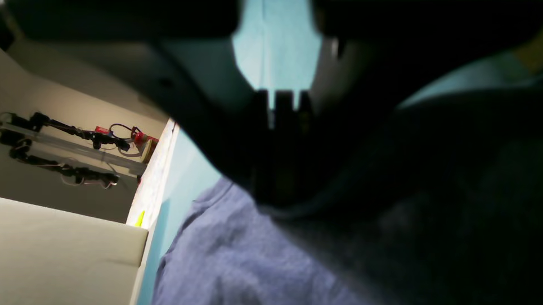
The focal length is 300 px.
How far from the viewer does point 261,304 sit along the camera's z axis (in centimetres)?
17.4

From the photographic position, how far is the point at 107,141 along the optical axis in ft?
5.545

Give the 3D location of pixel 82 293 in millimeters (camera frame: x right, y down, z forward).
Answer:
(-372, 279, 583)

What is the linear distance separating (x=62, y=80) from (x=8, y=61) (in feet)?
1.571

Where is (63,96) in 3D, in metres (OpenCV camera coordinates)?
(-2.245, -0.602, 3.324)

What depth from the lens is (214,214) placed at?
31.5cm

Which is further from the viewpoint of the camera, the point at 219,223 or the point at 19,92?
the point at 19,92

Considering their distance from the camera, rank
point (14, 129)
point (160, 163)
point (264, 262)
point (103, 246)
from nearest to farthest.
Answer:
point (264, 262) → point (103, 246) → point (160, 163) → point (14, 129)

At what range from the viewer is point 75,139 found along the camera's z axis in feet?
5.269

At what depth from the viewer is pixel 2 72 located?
3055 mm

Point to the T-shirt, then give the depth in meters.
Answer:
(230, 303), 0.211 meters

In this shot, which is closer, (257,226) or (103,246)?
(257,226)

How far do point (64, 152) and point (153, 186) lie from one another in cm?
86.1

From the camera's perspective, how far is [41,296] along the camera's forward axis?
1.797ft

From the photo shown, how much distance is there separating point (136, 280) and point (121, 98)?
355.0 centimetres

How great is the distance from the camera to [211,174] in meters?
0.418

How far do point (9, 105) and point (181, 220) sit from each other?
3.483 meters

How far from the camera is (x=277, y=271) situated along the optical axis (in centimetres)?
17.6
